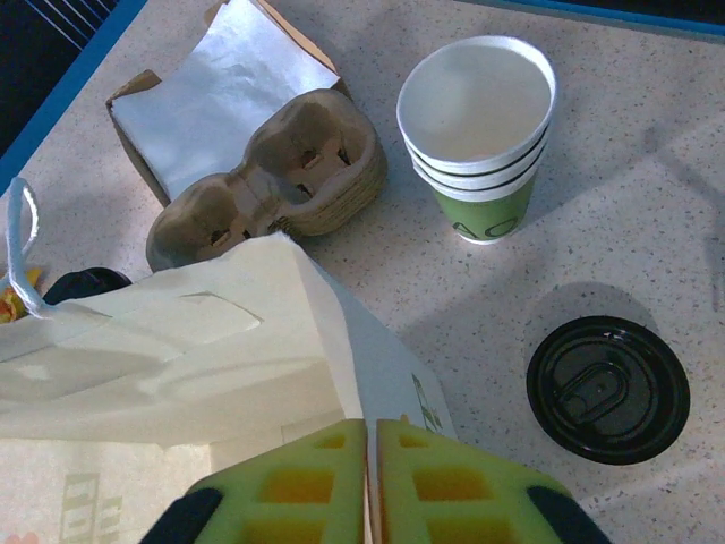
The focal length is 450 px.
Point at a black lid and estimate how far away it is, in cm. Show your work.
Position in the image: (607, 388)
Edge pixels: (577, 454), (640, 327)
Apparent size = √((640 - 577)² + (454 - 327)²) = 142 px
Real size ≈ 8.9 cm
Depth = focal length × real size / apparent size = 450 × 8.9 / 142 = 28.2 cm
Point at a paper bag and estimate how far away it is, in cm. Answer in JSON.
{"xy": [250, 345], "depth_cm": 18.1}
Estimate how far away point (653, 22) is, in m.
0.398
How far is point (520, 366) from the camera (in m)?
0.330
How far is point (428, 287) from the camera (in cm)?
37.2
